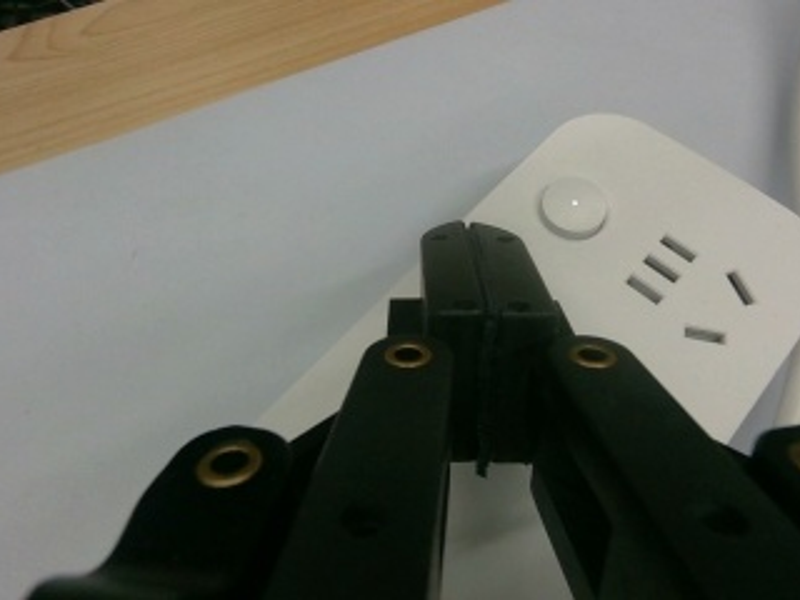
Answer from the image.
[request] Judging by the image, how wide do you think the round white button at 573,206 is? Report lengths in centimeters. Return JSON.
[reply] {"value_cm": 1.4}
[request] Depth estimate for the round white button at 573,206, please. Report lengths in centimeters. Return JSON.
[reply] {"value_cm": 12.1}
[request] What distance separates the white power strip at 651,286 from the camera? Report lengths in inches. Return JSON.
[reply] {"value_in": 4.5}
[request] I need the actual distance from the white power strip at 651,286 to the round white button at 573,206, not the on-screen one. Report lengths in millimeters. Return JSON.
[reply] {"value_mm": 24}
